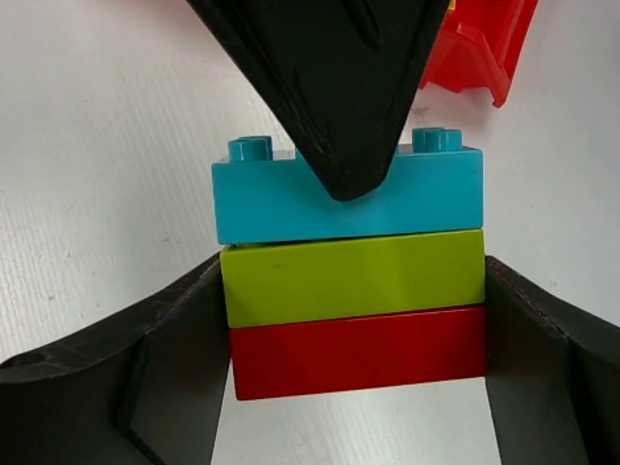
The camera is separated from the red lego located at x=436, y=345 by 0.13 metres.
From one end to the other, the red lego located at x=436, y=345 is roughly 0.06 metres.
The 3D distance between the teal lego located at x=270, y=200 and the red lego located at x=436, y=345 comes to 0.05 metres.
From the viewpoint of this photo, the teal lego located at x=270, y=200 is 0.12 metres away.
